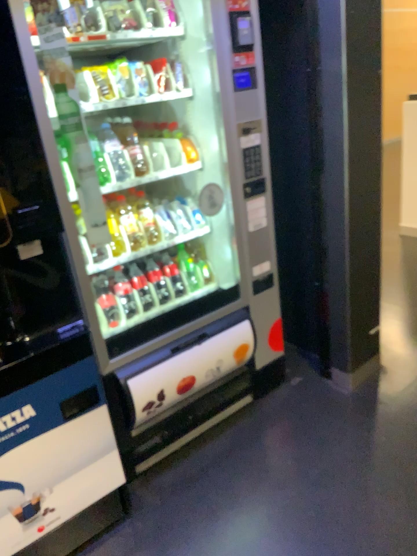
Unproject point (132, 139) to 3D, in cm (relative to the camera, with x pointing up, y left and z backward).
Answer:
(51, 29, -178)

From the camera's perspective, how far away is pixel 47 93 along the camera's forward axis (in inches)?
52.5

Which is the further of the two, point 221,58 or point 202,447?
point 202,447

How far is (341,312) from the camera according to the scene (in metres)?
2.01

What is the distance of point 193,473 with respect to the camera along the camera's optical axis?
1.83 meters

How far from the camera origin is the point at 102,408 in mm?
1528

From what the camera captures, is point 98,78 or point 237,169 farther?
point 237,169

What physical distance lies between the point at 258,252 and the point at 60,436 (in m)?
1.02

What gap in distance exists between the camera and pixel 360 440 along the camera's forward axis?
1.88m

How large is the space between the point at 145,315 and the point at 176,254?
394mm

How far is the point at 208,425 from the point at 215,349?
1.33ft

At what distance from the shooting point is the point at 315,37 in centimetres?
174

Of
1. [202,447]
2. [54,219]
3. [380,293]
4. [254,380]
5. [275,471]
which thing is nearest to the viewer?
[54,219]

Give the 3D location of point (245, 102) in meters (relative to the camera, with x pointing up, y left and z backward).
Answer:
(0.65, -0.14, -1.78)

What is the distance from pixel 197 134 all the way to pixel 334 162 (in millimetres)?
547

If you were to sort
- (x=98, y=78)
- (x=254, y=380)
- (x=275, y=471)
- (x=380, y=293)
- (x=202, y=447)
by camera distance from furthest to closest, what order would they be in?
(x=380, y=293)
(x=254, y=380)
(x=202, y=447)
(x=275, y=471)
(x=98, y=78)

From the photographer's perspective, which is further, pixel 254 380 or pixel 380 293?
pixel 380 293

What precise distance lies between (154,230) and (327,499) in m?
1.18

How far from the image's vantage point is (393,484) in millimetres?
1672

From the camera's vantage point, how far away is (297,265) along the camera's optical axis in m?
2.33

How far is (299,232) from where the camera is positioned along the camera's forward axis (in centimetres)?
225

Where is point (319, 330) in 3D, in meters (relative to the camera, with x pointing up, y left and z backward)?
(-0.28, -0.55, -2.28)

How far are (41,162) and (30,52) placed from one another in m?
0.29
